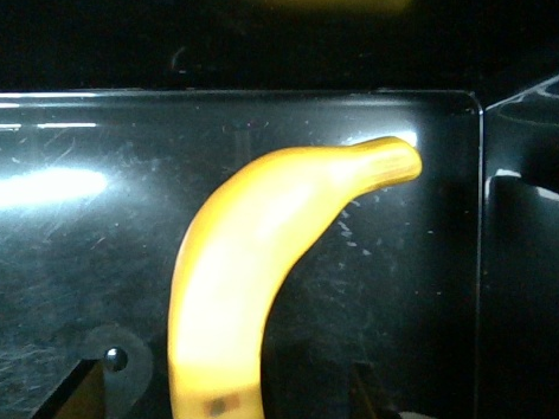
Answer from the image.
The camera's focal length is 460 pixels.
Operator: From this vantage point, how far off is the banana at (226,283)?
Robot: 14.6 centimetres
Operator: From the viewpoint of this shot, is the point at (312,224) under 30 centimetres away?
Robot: Yes
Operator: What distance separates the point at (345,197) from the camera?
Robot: 15.7 centimetres
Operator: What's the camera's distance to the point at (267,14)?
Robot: 12.1 centimetres
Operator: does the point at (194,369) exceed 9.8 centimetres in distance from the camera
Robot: Yes
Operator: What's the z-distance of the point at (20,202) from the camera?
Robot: 17.9 centimetres
